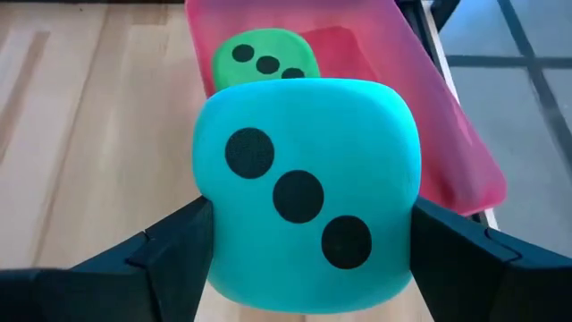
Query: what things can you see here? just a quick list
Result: two dice, a pink tray, a wooden surface, gripper fingers, a tiled floor
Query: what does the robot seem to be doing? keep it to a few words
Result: moving dice to or from a tray
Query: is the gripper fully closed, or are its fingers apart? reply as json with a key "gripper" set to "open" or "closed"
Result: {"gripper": "open"}
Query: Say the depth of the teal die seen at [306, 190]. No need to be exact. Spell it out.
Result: Ninety-three millimetres
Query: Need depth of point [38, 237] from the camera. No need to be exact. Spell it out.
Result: Two hundred thirty-nine millimetres
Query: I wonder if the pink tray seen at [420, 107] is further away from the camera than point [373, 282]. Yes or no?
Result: Yes
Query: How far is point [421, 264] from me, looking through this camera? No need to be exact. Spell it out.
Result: Eighty-eight millimetres
